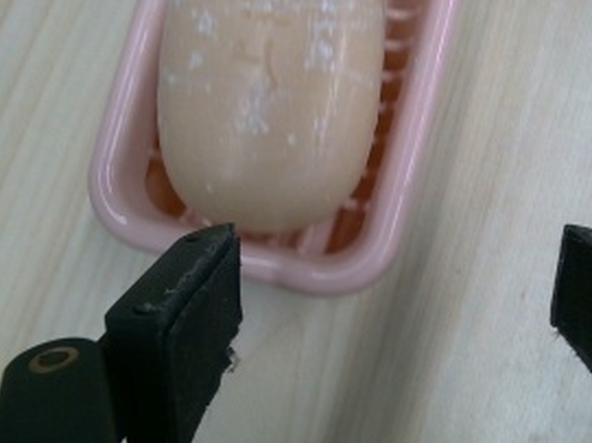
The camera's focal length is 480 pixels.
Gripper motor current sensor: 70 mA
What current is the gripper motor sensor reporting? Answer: The gripper motor sensor reports 70 mA.
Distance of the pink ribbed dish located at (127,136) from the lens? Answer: 13.6 cm
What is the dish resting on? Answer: A pale wood-grain surface
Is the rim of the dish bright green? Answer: No, the rim of the dish is pink.
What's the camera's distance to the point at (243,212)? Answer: 12.0 cm
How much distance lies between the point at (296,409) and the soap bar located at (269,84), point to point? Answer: 9.8 cm
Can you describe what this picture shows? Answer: A smooth, rounded beige object that looks like a bar of soap sits in a pink dish on a pale wood-grain surface, with black gripper fingers at the edges.
